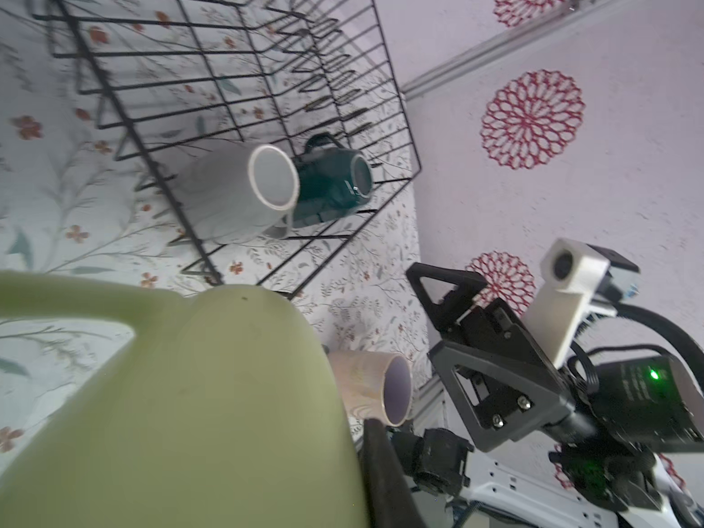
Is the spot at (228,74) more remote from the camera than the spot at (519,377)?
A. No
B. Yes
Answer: B. Yes
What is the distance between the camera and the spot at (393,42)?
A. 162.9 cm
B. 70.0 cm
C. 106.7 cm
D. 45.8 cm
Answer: B. 70.0 cm
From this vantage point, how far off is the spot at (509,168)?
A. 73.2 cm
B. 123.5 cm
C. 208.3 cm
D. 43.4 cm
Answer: A. 73.2 cm
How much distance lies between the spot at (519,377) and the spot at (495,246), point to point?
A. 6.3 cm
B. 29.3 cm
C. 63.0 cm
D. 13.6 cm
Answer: C. 63.0 cm
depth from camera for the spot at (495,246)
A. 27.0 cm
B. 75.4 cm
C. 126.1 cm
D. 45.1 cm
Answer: B. 75.4 cm
